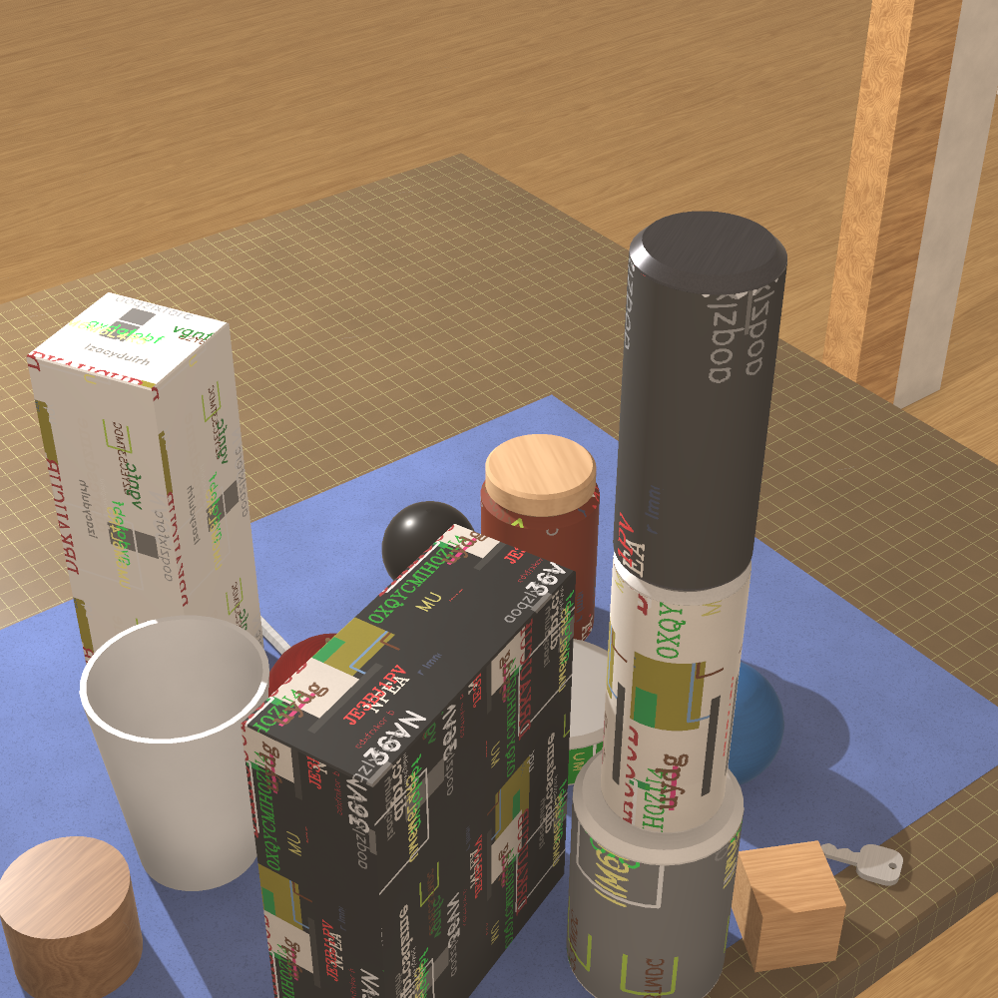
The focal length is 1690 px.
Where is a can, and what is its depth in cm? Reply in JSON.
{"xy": [670, 700], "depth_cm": 65.8}
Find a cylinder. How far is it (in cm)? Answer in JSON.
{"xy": [71, 918], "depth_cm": 75.1}
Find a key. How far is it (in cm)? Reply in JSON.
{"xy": [869, 862], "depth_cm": 83.5}
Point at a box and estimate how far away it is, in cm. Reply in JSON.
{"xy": [417, 778], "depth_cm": 64.7}
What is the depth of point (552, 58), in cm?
396.4
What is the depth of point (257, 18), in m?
4.161
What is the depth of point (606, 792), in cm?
71.4
